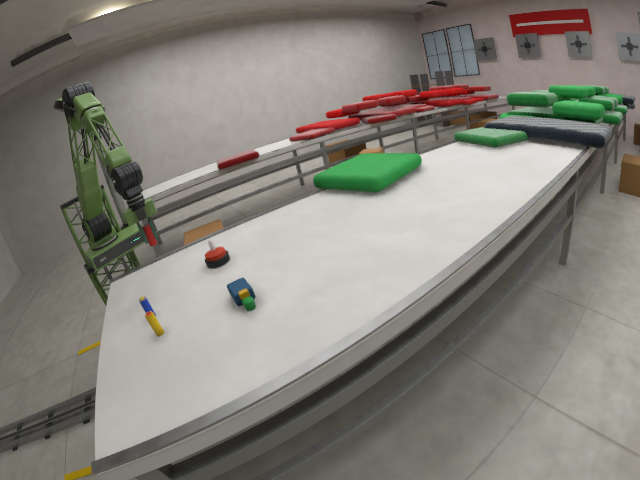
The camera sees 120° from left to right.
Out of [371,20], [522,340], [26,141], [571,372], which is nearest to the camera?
[571,372]

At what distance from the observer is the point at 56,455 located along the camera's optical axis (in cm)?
108.4

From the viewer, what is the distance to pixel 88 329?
239.7 centimetres

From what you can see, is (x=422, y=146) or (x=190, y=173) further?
(x=422, y=146)

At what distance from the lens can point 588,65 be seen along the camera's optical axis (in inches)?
191.59

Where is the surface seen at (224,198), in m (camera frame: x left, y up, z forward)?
(1.837, 0.798, 5.662)

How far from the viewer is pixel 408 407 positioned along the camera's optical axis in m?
1.258

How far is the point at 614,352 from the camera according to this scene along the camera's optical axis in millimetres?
1034

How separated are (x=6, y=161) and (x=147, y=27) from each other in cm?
446.6

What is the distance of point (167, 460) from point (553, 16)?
33.513 feet

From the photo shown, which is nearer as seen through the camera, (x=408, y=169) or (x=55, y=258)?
(x=408, y=169)

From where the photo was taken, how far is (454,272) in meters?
0.763

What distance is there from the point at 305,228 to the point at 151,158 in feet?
21.319

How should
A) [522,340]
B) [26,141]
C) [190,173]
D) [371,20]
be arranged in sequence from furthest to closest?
[371,20], [26,141], [190,173], [522,340]

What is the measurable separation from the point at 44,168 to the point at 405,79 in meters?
10.959

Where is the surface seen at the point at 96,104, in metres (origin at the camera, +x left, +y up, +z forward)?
(0.798, 0.484, 0.814)

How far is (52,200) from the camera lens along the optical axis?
5.081 m

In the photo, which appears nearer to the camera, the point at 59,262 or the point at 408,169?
the point at 408,169

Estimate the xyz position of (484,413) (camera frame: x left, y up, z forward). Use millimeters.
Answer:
(-749, -790, 1099)

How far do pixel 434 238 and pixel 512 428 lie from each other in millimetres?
955

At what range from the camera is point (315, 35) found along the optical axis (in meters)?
7.290

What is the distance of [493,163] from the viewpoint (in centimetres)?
154.4

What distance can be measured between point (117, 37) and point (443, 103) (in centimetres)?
707.3
